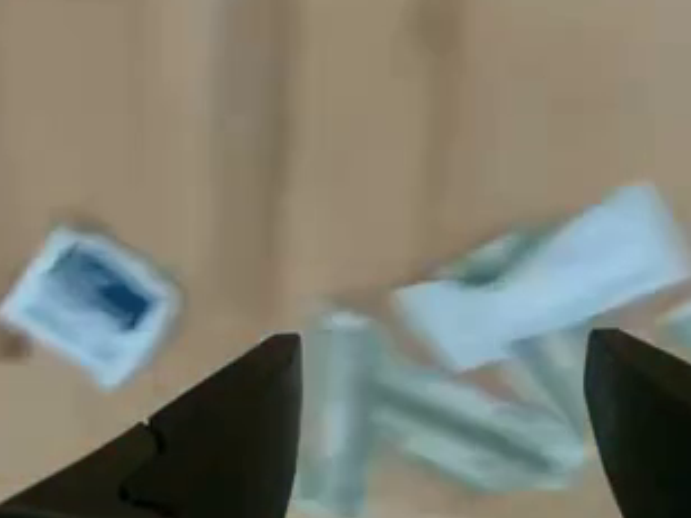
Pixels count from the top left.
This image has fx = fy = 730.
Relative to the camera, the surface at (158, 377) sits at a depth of 26cm.
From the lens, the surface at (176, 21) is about 22cm away.
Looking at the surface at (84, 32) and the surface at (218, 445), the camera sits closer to the surface at (218, 445).
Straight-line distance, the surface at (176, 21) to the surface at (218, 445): 18cm.
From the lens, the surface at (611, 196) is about 22cm away.
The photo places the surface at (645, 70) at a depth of 21cm.
